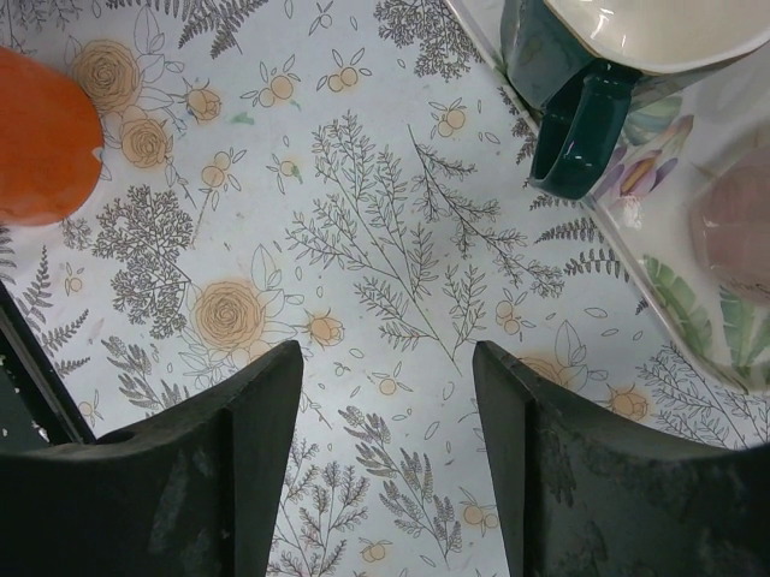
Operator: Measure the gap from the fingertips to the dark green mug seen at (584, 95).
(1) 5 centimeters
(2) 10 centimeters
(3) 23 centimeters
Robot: (2)
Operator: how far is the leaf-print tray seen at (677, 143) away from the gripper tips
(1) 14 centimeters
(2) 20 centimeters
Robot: (2)
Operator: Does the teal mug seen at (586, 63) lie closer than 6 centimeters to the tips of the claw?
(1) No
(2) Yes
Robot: (1)
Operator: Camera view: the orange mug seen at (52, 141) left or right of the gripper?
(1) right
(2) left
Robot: (2)
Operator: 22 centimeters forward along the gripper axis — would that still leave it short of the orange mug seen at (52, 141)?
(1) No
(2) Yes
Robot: (1)
